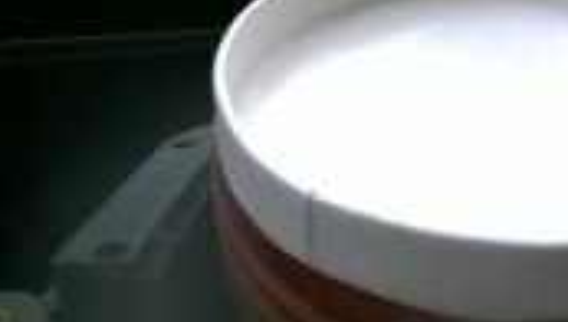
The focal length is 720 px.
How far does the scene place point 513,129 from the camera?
0.07 meters

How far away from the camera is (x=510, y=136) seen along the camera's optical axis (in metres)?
0.07

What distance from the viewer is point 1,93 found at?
1.21 m

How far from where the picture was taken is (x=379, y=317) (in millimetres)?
62

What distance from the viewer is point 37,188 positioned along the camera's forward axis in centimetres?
125.5

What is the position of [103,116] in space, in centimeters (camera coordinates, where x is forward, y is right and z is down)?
(127.0, -29.1, -7.6)

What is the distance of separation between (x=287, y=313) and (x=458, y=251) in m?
0.02

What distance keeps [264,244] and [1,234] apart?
4.142ft

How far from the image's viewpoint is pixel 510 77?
0.269 feet

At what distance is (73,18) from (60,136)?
7.60 inches

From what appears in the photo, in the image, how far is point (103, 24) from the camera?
125.5cm

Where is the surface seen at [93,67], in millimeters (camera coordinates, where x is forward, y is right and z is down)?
(1250, -303, -156)

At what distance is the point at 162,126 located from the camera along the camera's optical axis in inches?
51.52

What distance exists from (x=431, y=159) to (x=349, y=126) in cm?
1.0

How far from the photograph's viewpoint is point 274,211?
6.6cm

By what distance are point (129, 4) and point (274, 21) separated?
4.018ft

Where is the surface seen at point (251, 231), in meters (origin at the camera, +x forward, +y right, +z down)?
(0.070, -0.003, 0.007)
